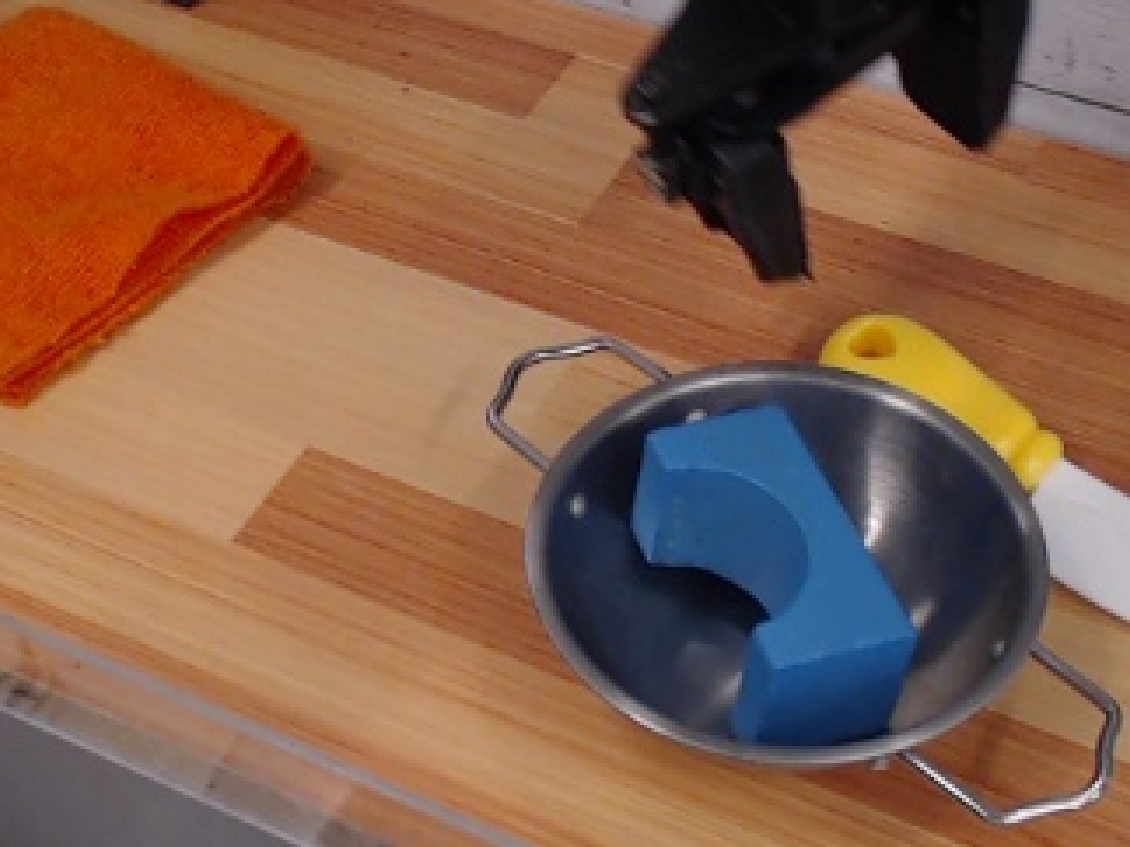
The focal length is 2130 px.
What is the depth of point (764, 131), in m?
0.42
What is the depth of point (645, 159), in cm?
42.4
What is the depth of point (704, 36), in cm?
41.5
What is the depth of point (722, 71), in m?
0.41
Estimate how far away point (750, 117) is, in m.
0.42
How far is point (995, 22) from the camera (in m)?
0.44
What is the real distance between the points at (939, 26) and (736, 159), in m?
0.07
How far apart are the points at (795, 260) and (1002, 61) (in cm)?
6.1
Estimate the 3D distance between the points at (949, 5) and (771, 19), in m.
0.05
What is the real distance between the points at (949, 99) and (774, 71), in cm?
5.8
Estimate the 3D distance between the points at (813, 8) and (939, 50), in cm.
6.4
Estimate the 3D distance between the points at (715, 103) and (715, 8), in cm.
1.9
